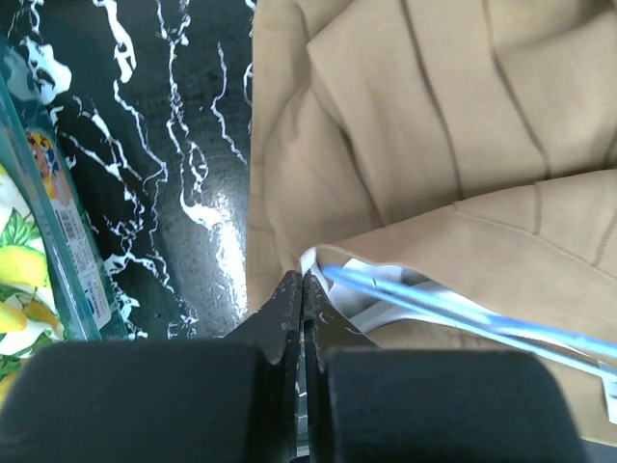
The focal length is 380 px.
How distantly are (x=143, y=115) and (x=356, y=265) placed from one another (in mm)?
189

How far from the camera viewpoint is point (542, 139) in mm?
212

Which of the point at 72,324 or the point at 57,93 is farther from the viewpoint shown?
the point at 57,93

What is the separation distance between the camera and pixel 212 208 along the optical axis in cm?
27.1

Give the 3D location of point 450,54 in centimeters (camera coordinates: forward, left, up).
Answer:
(20.8, -7.9, 10.1)

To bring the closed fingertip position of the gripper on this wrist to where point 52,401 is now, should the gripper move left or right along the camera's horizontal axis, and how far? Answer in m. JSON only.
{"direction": "left", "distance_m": 0.019}

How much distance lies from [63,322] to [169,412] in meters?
0.205

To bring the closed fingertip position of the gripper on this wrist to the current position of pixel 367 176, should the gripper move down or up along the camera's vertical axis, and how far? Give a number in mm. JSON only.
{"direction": "up", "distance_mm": 54}

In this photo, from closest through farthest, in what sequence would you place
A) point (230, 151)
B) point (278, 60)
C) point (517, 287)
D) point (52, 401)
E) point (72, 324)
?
point (52, 401), point (517, 287), point (72, 324), point (278, 60), point (230, 151)

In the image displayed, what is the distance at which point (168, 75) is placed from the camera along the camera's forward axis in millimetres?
254

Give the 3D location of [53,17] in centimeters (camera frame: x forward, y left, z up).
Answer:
(24.6, 17.0, 14.4)

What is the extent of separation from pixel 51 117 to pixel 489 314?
0.299 meters

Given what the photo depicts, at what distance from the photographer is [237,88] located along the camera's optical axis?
0.257 metres

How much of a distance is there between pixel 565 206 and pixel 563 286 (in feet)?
0.132

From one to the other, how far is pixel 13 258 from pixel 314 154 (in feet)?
0.526

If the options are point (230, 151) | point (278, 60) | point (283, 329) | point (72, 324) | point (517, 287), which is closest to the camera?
point (283, 329)

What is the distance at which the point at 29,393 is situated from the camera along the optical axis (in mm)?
31

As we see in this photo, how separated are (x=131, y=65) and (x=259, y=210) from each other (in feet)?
0.433

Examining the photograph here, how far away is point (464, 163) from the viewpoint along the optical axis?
21.5 centimetres

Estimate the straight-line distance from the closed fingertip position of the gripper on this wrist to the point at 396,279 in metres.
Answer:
0.049

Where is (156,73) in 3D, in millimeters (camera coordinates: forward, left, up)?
(254, 104, 110)

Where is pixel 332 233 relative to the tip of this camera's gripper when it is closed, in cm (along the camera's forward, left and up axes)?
(7.7, -1.5, 2.0)

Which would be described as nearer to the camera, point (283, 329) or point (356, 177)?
point (283, 329)

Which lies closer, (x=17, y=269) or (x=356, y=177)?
(x=17, y=269)

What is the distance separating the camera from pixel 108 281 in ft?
0.872

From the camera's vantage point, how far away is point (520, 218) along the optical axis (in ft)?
0.588

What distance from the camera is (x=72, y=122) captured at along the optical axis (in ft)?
0.846
